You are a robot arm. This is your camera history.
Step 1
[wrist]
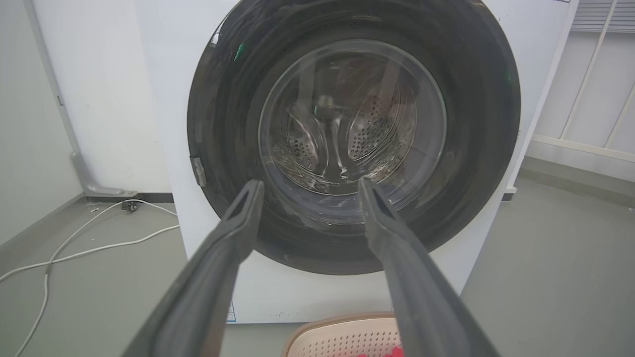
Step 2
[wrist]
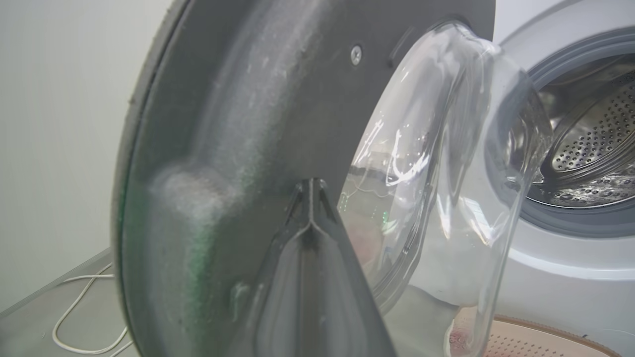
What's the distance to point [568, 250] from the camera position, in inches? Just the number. 17.2
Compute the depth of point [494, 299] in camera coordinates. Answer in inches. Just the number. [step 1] 26.9
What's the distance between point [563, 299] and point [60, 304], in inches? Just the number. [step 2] 48.2
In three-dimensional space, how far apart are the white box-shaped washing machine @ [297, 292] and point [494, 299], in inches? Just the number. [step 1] 23.2
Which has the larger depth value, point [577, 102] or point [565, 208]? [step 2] point [565, 208]
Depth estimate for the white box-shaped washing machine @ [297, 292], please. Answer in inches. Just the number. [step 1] 21.0
